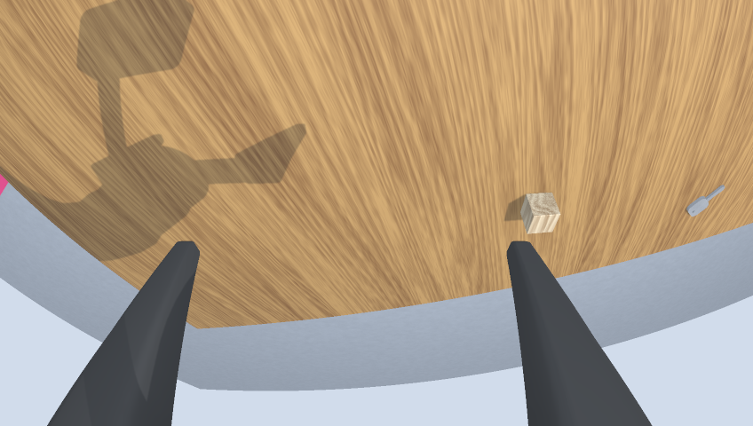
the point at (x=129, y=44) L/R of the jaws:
left
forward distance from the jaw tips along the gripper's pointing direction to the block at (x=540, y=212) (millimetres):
119
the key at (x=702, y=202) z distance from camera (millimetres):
297
